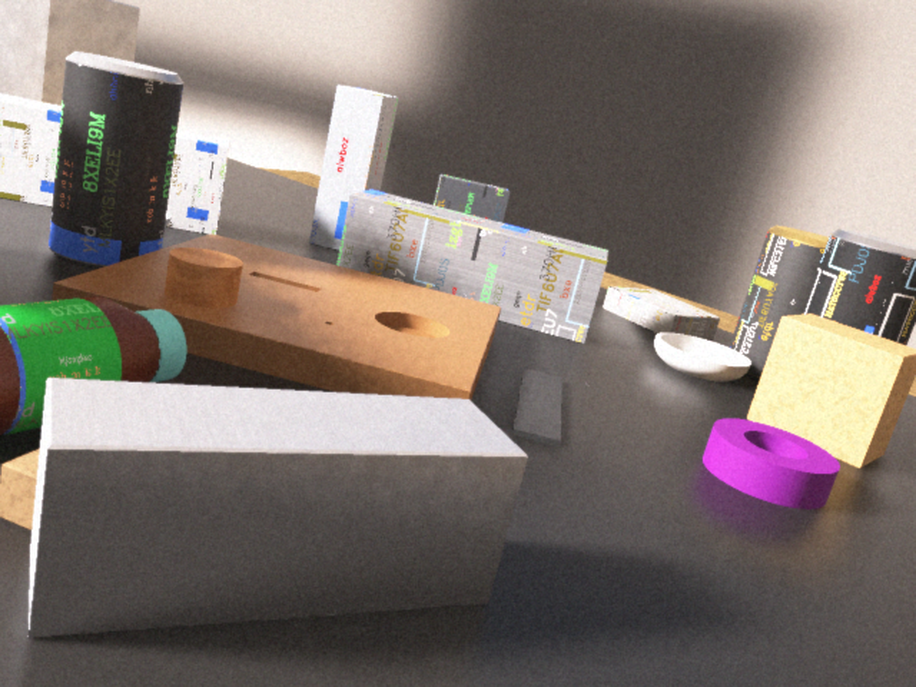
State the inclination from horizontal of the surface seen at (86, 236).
About 90 degrees
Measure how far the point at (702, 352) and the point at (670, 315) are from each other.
About 5.7 centimetres
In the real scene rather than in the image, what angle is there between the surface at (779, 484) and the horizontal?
About 90 degrees
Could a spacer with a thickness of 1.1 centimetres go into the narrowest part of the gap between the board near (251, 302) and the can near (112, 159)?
No
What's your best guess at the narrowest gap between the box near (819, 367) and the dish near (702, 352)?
About 3.9 centimetres
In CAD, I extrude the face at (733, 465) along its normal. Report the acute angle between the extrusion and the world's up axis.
About 90 degrees
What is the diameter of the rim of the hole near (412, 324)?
About 4.5 centimetres
